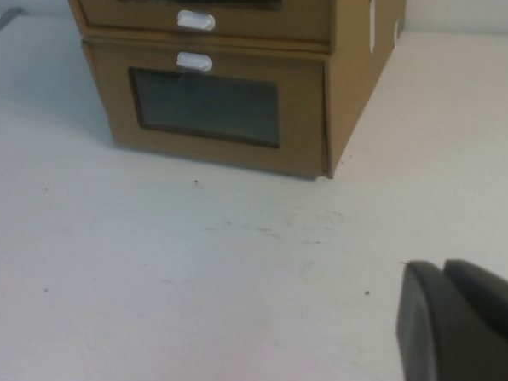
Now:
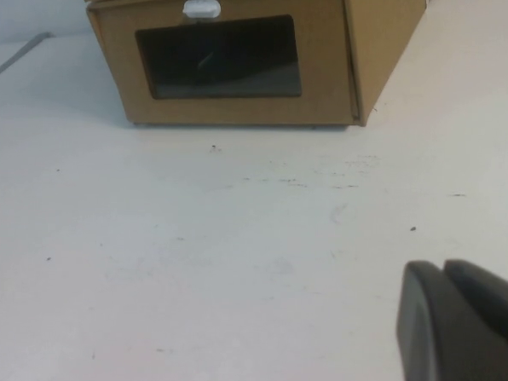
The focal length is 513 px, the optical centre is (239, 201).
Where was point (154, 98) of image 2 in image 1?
[142, 127]
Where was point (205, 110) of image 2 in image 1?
[189, 143]
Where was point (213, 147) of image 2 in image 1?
[195, 182]
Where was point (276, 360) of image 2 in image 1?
out of view
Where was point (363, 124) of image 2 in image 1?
[330, 177]
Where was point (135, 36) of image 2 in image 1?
[127, 71]
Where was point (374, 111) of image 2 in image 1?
[340, 163]
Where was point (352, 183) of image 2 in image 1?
[319, 239]
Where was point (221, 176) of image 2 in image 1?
[202, 215]
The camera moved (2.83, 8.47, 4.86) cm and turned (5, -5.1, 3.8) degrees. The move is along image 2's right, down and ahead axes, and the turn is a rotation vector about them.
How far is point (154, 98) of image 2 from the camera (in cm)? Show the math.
Same point in image 1: (142, 127)
Lens distortion: small
With the camera's turn undone = (142, 127) rotated by (-5, 5.1, -3.8) degrees = (186, 178)
Disparity in y = 178 − 98 = 80 px
Pixels from centre = 178 − 201 = -23 px
Depth = (focal length × move down − pixels from centre × move ahead) / disparity = (513 × 8.47 − (-23) × 4.86) / 80 = (4345.11 − (-111.78)) / 80 = 4456.89 / 80 = 55.7 cm
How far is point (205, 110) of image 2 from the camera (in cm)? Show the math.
Same point in image 1: (189, 143)
Lens distortion: small
With the camera's turn undone = (189, 143) rotated by (-5, 5.1, -3.8) degrees = (233, 190)
Disparity in y = 190 − 110 = 80 px
Pixels from centre = 190 − 201 = -11 px
Depth = (focal length × move down − pixels from centre × move ahead) / disparity = (513 × 8.47 − (-11) × 4.86) / 80 = (4345.11 − (-53.46)) / 80 = 4398.57 / 80 = 55.0 cm
